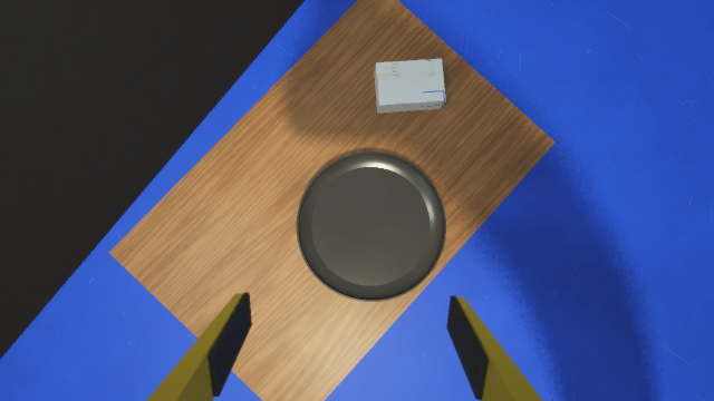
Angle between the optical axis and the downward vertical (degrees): 4
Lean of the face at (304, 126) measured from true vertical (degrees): 90
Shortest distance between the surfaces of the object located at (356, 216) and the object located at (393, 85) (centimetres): 4.5
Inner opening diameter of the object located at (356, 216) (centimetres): 15.0
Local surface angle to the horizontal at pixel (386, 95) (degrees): 0
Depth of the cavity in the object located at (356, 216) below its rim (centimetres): 0.9
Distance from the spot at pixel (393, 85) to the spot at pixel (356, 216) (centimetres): 13.9
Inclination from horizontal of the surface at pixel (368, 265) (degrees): 0
